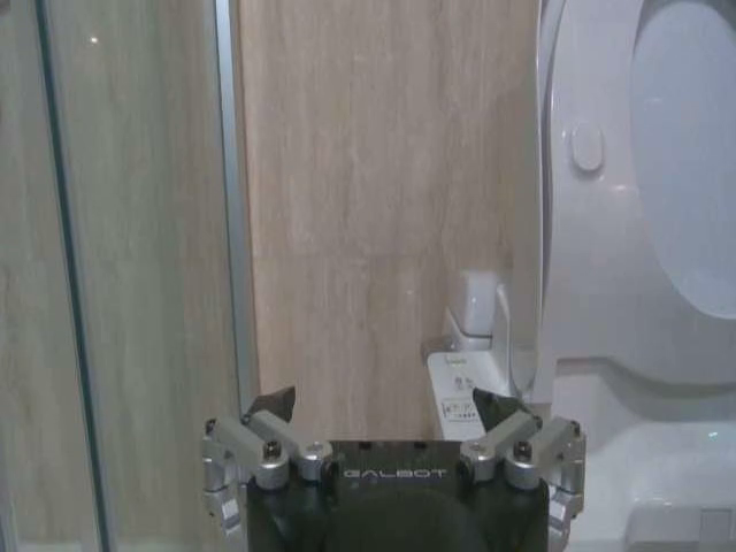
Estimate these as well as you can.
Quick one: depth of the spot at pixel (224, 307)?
70.9 cm
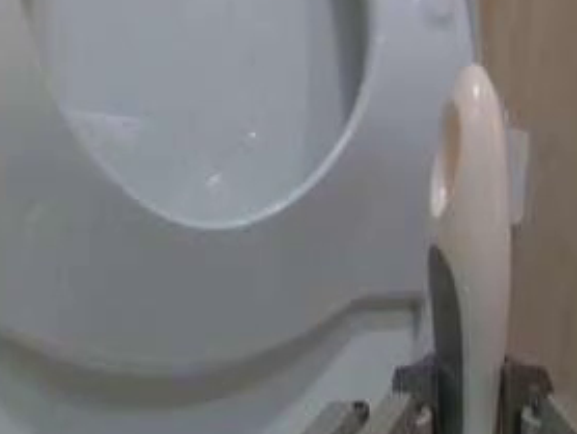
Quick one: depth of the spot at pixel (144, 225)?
38.2 cm
